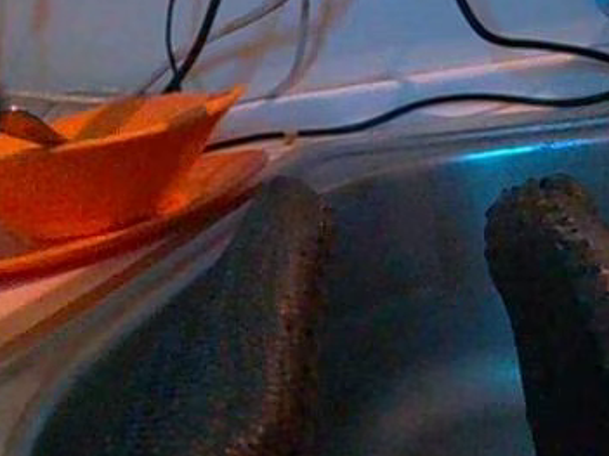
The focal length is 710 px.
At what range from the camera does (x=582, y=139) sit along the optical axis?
0.41 meters

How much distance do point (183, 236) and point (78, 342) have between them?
112 mm

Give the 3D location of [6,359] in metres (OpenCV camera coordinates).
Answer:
(-0.107, 0.047, 0.269)

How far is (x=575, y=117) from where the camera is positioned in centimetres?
44.6

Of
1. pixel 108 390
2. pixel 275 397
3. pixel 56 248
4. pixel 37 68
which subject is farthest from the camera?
pixel 37 68

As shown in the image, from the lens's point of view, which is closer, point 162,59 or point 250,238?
point 250,238

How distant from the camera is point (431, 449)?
430 mm

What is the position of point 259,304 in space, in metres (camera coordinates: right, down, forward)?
(-0.004, 0.008, 0.072)

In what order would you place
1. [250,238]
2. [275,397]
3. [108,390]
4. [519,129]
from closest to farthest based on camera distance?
[275,397], [250,238], [108,390], [519,129]

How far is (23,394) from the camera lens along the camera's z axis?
0.791 feet

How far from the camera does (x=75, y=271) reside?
0.35 meters

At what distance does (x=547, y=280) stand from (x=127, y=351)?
0.23 m

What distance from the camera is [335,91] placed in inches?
21.84

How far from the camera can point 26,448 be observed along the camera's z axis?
0.21 meters

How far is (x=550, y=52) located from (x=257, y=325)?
456 mm

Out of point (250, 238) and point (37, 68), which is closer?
point (250, 238)

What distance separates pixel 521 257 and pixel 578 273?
17 millimetres

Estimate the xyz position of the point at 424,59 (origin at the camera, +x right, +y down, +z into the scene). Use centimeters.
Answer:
(9.1, -12.9, 51.8)

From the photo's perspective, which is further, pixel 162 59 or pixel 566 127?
pixel 162 59

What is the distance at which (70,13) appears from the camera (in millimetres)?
612

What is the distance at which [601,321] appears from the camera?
0.226ft

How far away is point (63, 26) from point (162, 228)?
12.84 inches

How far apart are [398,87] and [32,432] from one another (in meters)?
0.38
